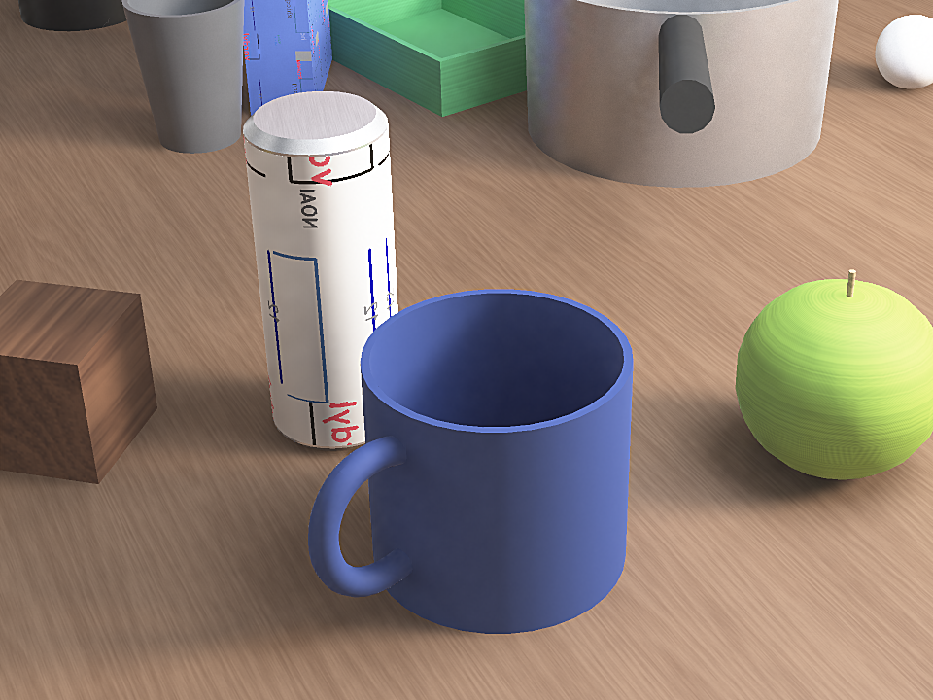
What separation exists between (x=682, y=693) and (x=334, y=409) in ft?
0.597

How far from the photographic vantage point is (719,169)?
81.6 centimetres

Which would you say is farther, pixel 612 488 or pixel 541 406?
pixel 541 406

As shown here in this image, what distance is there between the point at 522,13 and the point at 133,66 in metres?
0.247

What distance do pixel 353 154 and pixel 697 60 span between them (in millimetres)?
179

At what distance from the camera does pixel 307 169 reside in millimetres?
554

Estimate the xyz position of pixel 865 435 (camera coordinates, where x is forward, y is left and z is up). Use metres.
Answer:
(0.560, -0.143, -0.030)

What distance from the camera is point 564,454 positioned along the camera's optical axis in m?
0.496

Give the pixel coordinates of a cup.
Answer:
(190, 69)

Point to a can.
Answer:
(321, 256)

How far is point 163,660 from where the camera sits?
1.710 ft

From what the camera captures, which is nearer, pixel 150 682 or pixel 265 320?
pixel 150 682

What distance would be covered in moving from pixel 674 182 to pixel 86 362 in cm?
35.5

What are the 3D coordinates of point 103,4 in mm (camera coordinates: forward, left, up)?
(1043, 242, 230)

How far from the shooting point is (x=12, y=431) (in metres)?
0.604

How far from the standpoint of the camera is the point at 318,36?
92.3 centimetres

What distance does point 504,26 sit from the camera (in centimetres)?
100.6

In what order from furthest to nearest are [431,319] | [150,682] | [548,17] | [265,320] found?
1. [548,17]
2. [265,320]
3. [431,319]
4. [150,682]

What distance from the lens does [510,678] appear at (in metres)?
0.510
